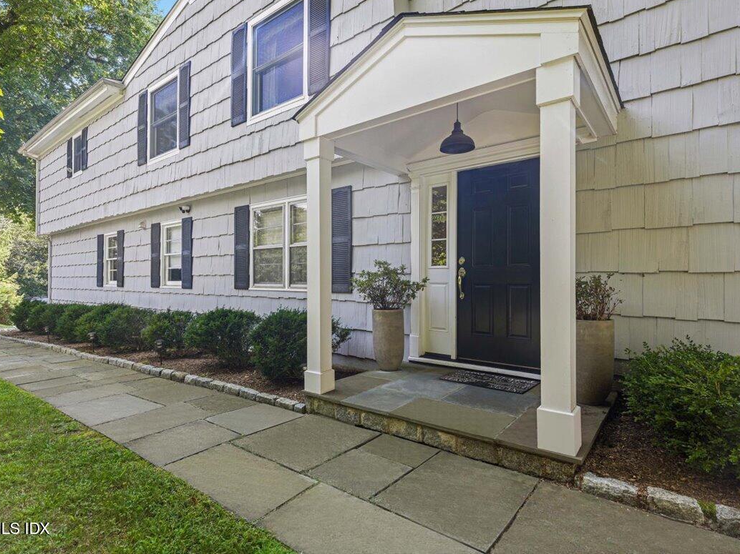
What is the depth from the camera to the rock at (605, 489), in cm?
222.3
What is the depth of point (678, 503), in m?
2.055
